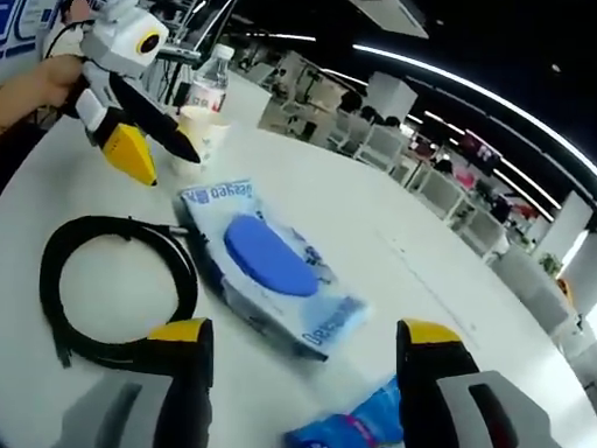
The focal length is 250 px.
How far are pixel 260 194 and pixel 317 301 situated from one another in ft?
0.676

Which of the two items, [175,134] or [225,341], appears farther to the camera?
[175,134]

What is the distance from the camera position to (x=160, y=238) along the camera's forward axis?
0.191 meters

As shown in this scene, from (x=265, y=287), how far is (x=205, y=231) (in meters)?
0.077

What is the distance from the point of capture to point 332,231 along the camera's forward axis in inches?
14.96

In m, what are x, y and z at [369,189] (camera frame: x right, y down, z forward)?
(0.212, -0.102, 0.715)

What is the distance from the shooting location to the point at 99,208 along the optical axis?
0.613 feet

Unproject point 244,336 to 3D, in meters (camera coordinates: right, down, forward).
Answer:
(-0.041, 0.086, 0.171)

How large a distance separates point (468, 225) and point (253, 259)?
3.244 meters

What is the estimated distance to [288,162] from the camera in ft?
1.854

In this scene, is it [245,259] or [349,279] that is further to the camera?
[349,279]

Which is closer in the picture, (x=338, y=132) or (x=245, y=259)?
(x=245, y=259)

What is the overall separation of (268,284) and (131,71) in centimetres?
24.4

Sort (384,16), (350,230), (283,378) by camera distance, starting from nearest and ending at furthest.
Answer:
1. (283,378)
2. (350,230)
3. (384,16)

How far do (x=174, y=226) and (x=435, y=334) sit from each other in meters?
0.224

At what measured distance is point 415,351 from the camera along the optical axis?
7.7 cm

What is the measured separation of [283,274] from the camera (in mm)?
221

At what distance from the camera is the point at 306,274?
0.237 meters

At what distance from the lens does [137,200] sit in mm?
226

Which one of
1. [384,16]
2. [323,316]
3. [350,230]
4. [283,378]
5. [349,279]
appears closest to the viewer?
[283,378]

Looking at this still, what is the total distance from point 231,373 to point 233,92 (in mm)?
2087

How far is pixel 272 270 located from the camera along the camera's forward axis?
0.219 meters

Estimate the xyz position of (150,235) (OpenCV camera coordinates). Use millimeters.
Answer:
(-129, 11, 189)
